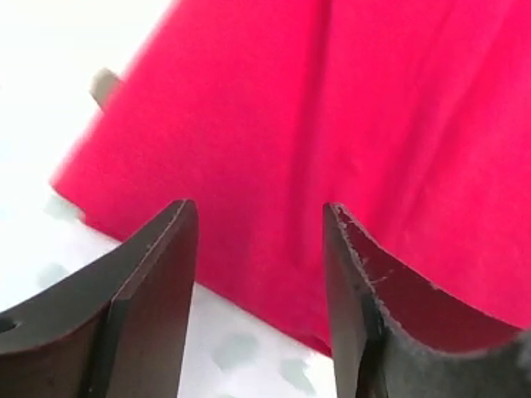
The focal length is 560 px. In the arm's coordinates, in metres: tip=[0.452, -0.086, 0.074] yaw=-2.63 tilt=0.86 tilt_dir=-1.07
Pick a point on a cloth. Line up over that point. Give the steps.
Cloth: pixel (466, 33)
Going straight down, the gripper lands at: (262, 191)
Error right in the image ≈ 0.075 m
Error up in the image ≈ 0.058 m
Image right, in the arm's axes = (cos(yaw), sin(yaw)) = (cos(-2.63), sin(-2.63)) = (-0.872, -0.490)
Image up, in the arm's axes = (-sin(yaw), cos(yaw)) = (0.490, -0.872)
Move = error right · image right + error up · image up = 0.075 · (-0.872, -0.490) + 0.058 · (0.490, -0.872) = (-0.037, -0.087) m
Goal = tip + move = (0.452, -0.086) + (-0.037, -0.087) = (0.415, -0.173) m
Distance to move = √((-0.037)² + (-0.087)²) = 0.095 m
Lined up before the move (within 0.02 m)? 0.095 ≥ 0.02, so no
